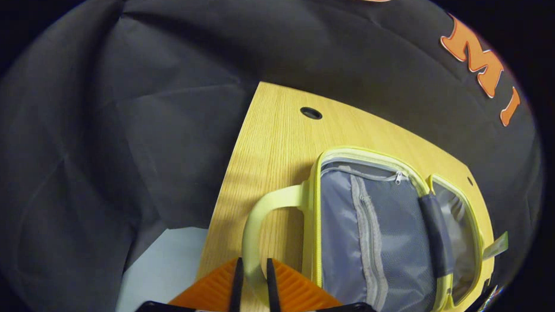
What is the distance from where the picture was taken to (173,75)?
0.424m

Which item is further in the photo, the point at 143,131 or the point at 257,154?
the point at 143,131

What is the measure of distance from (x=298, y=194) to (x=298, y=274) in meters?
0.117

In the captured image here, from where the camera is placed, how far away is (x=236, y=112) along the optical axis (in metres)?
0.591

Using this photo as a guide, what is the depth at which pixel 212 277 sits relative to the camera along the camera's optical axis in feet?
0.301

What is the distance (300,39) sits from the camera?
398mm

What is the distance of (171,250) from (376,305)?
3.140 ft

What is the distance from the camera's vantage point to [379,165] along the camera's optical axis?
0.955ft

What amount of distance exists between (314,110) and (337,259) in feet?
1.394

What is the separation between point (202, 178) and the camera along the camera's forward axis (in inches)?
27.03

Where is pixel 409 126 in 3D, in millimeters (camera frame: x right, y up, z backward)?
(501, 146, -589)

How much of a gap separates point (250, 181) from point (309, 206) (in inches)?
4.21

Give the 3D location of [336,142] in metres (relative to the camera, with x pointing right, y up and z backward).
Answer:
(0.133, 0.037, -0.415)

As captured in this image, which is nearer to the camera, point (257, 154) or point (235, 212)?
point (235, 212)

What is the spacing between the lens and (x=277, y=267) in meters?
0.116

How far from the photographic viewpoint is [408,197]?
265mm

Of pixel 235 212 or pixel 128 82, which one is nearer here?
pixel 235 212
